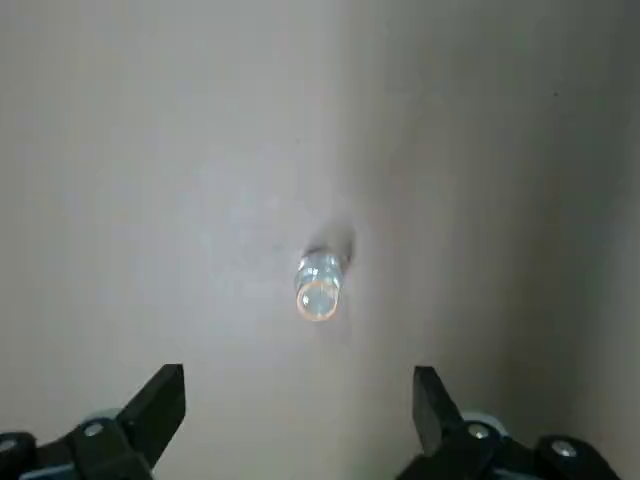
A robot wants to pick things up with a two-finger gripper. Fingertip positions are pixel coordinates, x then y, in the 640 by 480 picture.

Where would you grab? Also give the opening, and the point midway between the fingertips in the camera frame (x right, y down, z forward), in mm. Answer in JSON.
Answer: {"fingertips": [[287, 288], [349, 290]], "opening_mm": 66, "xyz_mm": [-4, 47, 417]}

